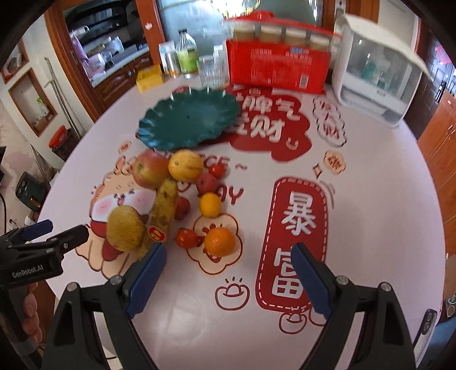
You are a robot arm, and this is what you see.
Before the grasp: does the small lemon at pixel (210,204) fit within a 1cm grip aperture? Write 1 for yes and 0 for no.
0
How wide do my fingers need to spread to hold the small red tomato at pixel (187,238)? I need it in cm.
Looks like 3.2cm.
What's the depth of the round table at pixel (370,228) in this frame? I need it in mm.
I'd estimate 222mm.
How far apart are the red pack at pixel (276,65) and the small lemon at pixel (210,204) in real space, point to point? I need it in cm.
Looks like 40.8cm.
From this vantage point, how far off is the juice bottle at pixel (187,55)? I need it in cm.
It's roughly 44.2cm from the lens.
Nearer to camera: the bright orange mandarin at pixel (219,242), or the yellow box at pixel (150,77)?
The bright orange mandarin, I think.
